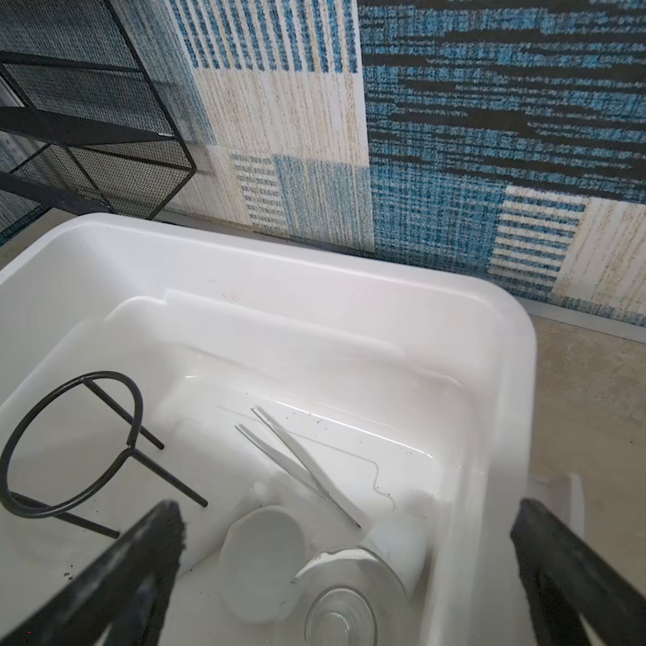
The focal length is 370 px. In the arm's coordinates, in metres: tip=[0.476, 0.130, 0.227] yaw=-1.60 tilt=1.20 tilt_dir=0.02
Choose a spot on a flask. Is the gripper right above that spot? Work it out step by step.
Flask: pixel (342, 610)
Going straight down, the gripper lands at: (379, 601)
Gap right in the picture ≈ -0.021 m
Gap up in the picture ≈ -0.004 m
Picture right, in the arm's axes = (cos(yaw), sin(yaw)) = (cos(-1.60), sin(-1.60)) = (-0.029, -1.000)
Picture up, in the arm's axes = (-sin(yaw), cos(yaw)) = (1.000, -0.029)
Move = gap right · picture right + gap up · picture up = -0.021 · (-0.029, -1.000) + (-0.004) · (1.000, -0.029) = (-0.003, 0.021) m
Goal = tip + move = (0.476, 0.130) + (-0.003, 0.021) = (0.473, 0.151) m
Length of the move = √((-0.003)² + 0.021²) = 0.021 m
Lined up (within 0.02 m)? 0.021 ≥ 0.02, so no
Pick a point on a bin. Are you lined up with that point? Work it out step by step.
Bin: pixel (508, 402)
Going straight down, the gripper lands at: (379, 601)
Gap right in the picture ≈ 0.062 m
Gap up in the picture ≈ 0.048 m
Picture right, in the arm's axes = (cos(yaw), sin(yaw)) = (cos(-1.60), sin(-1.60)) = (-0.029, -1.000)
Picture up, in the arm's axes = (-sin(yaw), cos(yaw)) = (1.000, -0.029)
Move = gap right · picture right + gap up · picture up = 0.062 · (-0.029, -1.000) + 0.048 · (1.000, -0.029) = (0.046, -0.063) m
Goal = tip + move = (0.476, 0.130) + (0.046, -0.063) = (0.522, 0.067) m
Length of the move = √(0.046² + (-0.063)²) = 0.078 m
Lined up (within 0.02 m)? 0.078 ≥ 0.02, so no
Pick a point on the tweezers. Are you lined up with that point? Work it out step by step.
Tweezers: pixel (302, 467)
Going straight down, the gripper lands at: (379, 601)
Gap right in the picture ≈ -0.063 m
Gap up in the picture ≈ 0.093 m
Picture right, in the arm's axes = (cos(yaw), sin(yaw)) = (cos(-1.60), sin(-1.60)) = (-0.029, -1.000)
Picture up, in the arm's axes = (-sin(yaw), cos(yaw)) = (1.000, -0.029)
Move = gap right · picture right + gap up · picture up = -0.063 · (-0.029, -1.000) + 0.093 · (1.000, -0.029) = (0.095, 0.060) m
Goal = tip + move = (0.476, 0.130) + (0.095, 0.060) = (0.571, 0.190) m
Length of the move = √(0.095² + 0.060²) = 0.112 m
Lined up (within 0.02 m)? 0.112 ≥ 0.02, so no
